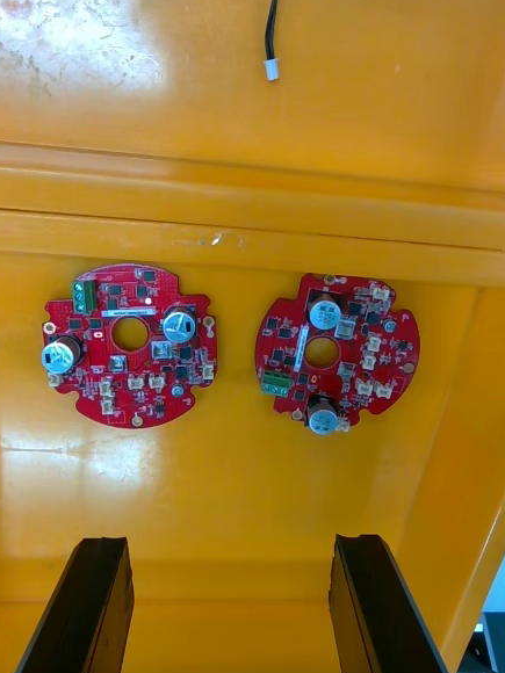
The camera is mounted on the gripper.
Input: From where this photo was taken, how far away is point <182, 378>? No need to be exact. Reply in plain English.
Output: The distance from the camera to point <182, 378> comes out to 25 cm.
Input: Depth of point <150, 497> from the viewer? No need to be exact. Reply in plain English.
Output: As far as I can tell, point <150, 497> is 30 cm from the camera.
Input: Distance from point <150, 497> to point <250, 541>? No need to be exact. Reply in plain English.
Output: The segment joining point <250, 541> and point <150, 497> has a length of 8 cm.
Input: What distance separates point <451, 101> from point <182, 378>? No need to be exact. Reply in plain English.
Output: From point <451, 101> to point <182, 378> it is 19 cm.
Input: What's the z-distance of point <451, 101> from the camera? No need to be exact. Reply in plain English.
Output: In camera coordinates, point <451, 101> has a depth of 22 cm.
